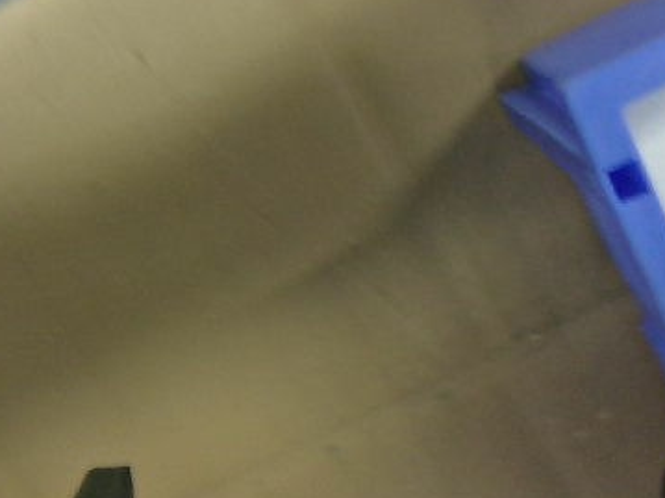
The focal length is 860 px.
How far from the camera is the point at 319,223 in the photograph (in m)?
0.391

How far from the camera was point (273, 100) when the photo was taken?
0.375 m

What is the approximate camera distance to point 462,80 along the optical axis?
371mm

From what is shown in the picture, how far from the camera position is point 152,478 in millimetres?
430

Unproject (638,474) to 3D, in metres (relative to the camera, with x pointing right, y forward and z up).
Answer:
(0.148, 0.424, -0.109)

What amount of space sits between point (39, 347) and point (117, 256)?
0.201 ft

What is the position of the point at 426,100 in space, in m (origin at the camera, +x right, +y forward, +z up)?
(0.041, 0.374, 0.065)

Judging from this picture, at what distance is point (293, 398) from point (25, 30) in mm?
209

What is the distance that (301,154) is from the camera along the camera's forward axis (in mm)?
382

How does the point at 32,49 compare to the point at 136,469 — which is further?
the point at 136,469

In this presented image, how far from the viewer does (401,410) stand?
1.367 feet

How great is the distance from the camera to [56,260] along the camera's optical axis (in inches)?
15.67

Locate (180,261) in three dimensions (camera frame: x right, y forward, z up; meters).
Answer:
(-0.071, 0.397, -0.006)

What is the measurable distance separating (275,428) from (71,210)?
14.3cm

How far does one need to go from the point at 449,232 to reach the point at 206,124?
0.120 metres

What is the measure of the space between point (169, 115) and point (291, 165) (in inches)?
2.31

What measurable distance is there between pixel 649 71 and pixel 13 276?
0.952 feet

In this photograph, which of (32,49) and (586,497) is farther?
(586,497)

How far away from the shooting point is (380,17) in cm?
36.4

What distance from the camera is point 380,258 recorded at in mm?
395
